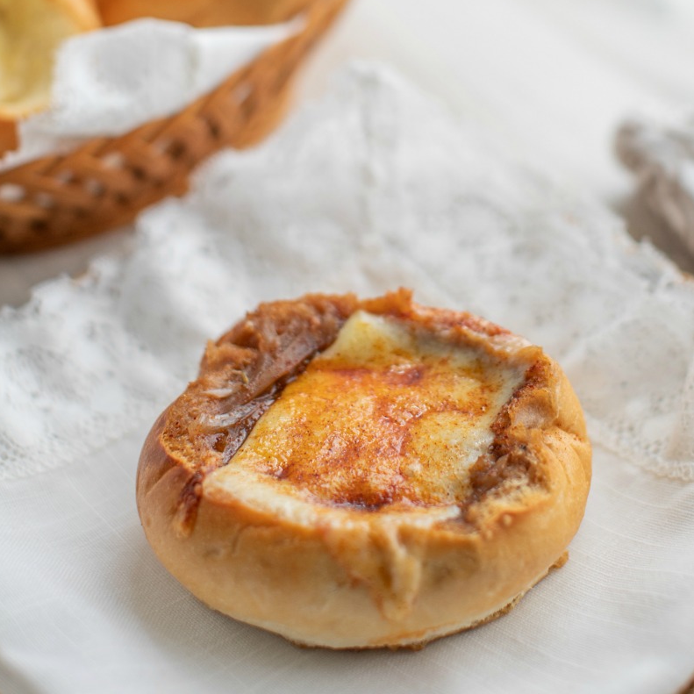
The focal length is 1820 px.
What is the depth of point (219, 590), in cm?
38.9
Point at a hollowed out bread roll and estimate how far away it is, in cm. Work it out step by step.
Position in the image: (367, 473)
Edge pixels: (138, 489), (587, 454)
Size in pixels = sqrt((587 - 138)^2 + (489 - 454)^2) = 450 px
True size ≈ 9.9 cm
Depth = focal length * true size / size in pixels = 1820 * 9.9 / 450 = 40.0 cm
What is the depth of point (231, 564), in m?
0.386
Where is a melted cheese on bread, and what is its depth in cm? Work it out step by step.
Position in the image: (375, 425)
Edge pixels: (209, 485), (521, 372)
Size in pixels = sqrt((521 - 209)^2 + (485 - 372)^2) = 332 px
True size ≈ 7.4 cm
Depth = focal length * true size / size in pixels = 1820 * 7.4 / 332 = 40.6 cm
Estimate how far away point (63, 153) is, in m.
0.500
